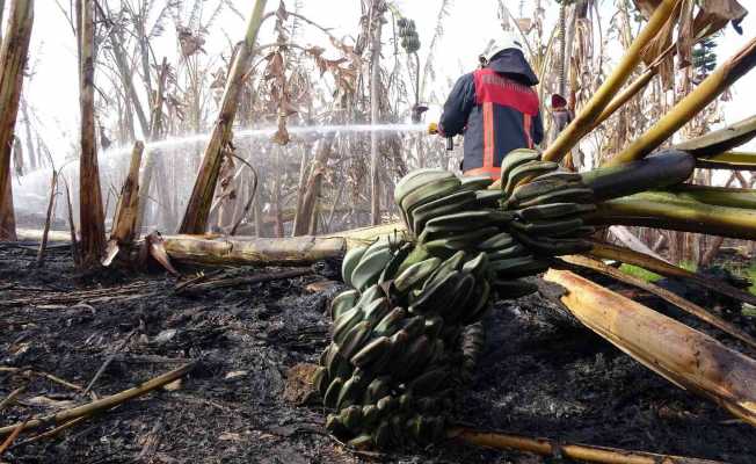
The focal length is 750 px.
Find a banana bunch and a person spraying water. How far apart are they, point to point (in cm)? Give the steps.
Banana bunch: pixel (440, 294), depth ≈ 194.7 cm
Person spraying water: pixel (493, 109), depth ≈ 392.7 cm
Offset across the image ≈ 91.6 cm
Depth offset = 392.7 - 194.7 = 198.0 cm
Straight-line distance = sqrt(offset across the image^2 + depth offset^2) = sqrt(91.6^2 + 198.0^2) = 218.2 cm
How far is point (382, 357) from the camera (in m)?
1.943
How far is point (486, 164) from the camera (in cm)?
394.3
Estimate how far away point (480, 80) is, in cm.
393.4
